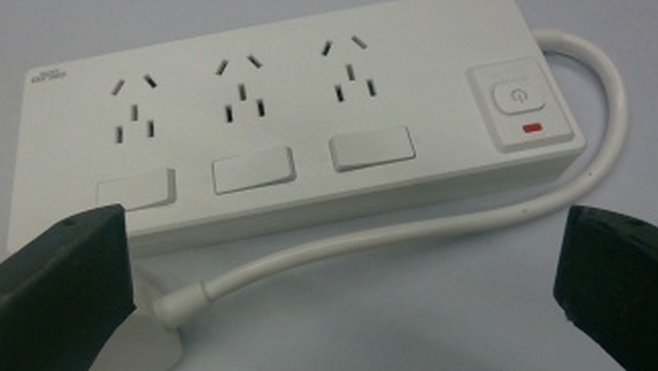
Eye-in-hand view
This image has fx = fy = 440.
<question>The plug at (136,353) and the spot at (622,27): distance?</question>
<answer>0.250m.</answer>
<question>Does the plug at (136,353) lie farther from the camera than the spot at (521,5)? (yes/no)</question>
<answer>No.</answer>
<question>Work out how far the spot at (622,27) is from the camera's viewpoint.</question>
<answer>0.214m.</answer>
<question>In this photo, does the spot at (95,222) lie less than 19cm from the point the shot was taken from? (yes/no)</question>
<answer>Yes.</answer>
